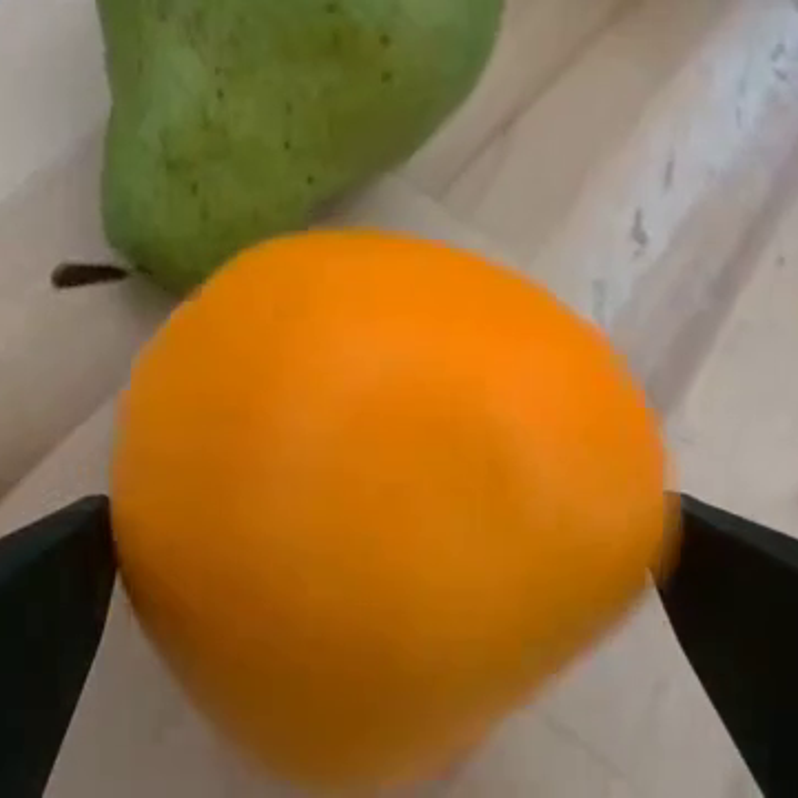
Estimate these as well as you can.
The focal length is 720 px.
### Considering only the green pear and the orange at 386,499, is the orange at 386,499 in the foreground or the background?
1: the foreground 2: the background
1

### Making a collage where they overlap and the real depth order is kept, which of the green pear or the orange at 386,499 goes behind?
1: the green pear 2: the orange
1

